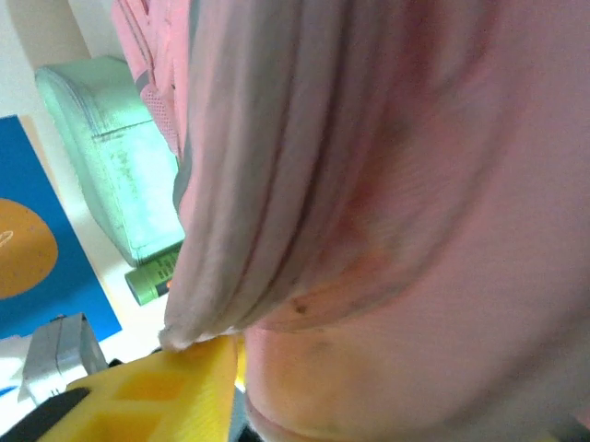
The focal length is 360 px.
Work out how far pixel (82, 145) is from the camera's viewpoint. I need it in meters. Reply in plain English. Pixel (82, 145) lies at roughly 0.424m from the camera.
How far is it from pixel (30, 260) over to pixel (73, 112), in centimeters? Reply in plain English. Pixel (73, 112) lies at a distance from pixel (30, 260) of about 33.6cm.
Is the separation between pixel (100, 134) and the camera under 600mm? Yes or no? Yes
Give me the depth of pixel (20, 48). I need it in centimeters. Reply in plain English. Along the camera's viewing axis, pixel (20, 48) is 57.2cm out.
